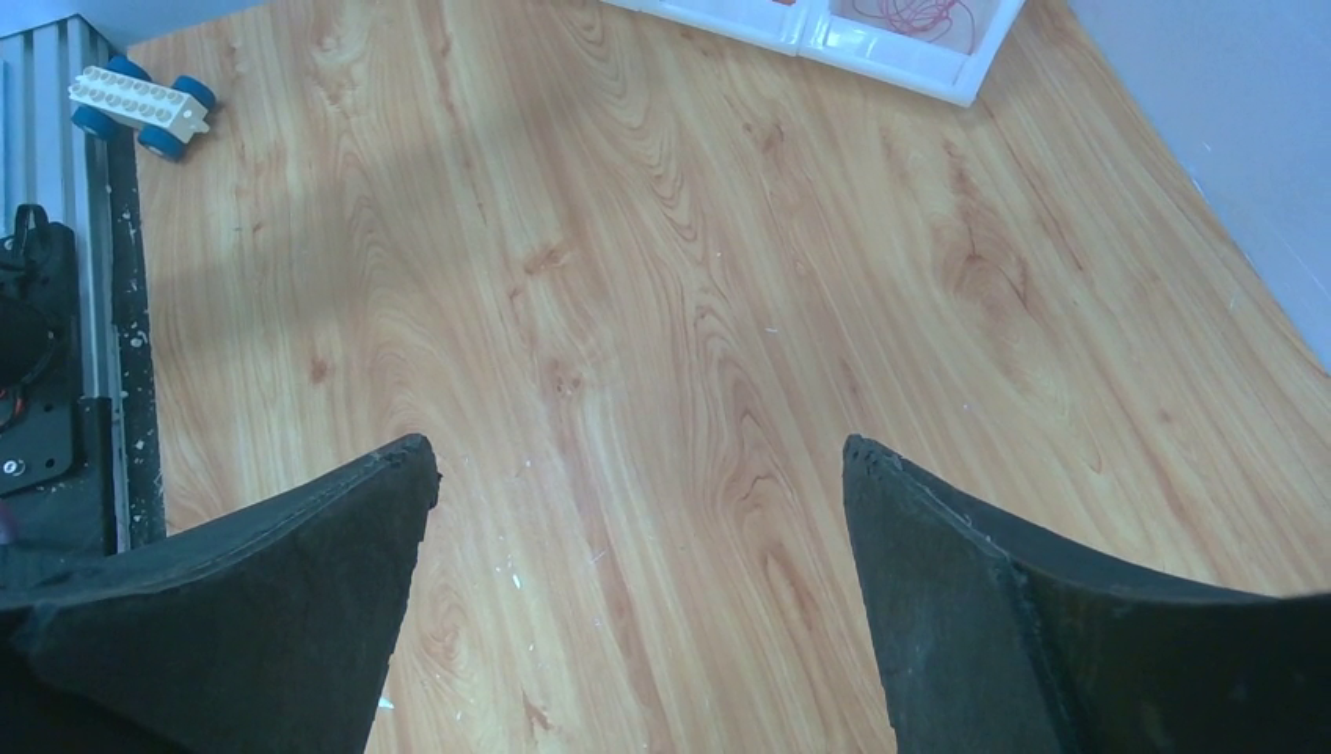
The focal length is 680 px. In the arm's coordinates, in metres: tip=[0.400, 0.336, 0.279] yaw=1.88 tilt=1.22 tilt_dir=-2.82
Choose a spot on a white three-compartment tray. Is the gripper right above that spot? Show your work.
White three-compartment tray: pixel (931, 55)
Spot straight below the gripper: (672, 554)
Offset right in the image ≈ 0.175 m
Offset up in the image ≈ 0.306 m
Image right, in the arm's axes = (cos(yaw), sin(yaw)) = (cos(1.88), sin(1.88)) = (-0.304, 0.953)
Image up, in the arm's axes = (-sin(yaw), cos(yaw)) = (-0.953, -0.304)
Move = offset right × image right + offset up × image up = 0.175 × (-0.304, 0.953) + 0.306 × (-0.953, -0.304) = (-0.345, 0.074) m
Goal = tip + move = (0.400, 0.336) + (-0.345, 0.074) = (0.055, 0.410) m
Length of the move = √((-0.345)² + 0.074²) = 0.353 m
Lined up (within 0.02 m)? 0.353 ≥ 0.02, so no
